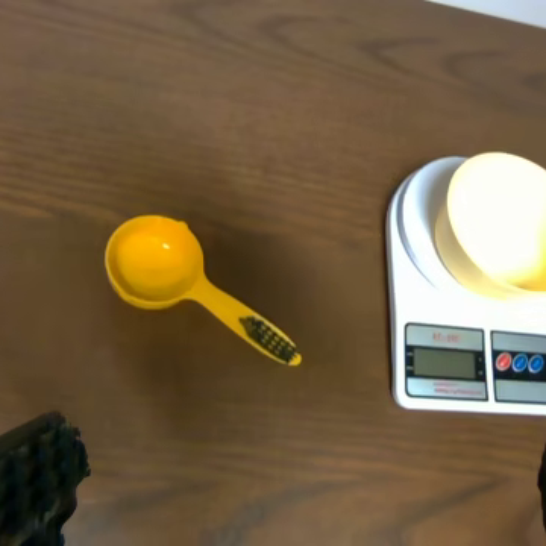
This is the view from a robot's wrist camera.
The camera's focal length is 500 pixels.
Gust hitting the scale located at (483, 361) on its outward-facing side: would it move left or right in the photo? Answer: left
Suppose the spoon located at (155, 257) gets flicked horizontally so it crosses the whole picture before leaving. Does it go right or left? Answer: right
